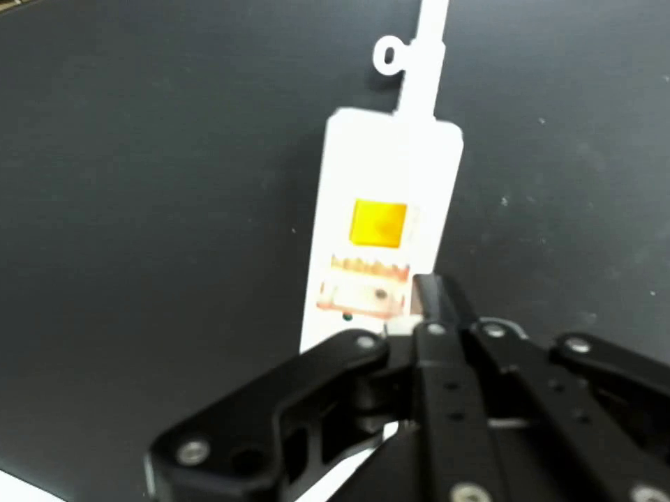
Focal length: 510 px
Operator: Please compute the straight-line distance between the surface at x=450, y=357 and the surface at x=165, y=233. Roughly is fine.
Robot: 184mm
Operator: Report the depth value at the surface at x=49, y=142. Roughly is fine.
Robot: 249mm
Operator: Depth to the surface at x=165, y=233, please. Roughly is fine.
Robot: 258mm
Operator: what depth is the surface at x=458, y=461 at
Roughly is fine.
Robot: 75mm
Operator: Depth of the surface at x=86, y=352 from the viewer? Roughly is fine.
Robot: 293mm
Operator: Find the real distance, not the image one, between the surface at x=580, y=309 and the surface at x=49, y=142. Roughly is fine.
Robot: 265mm
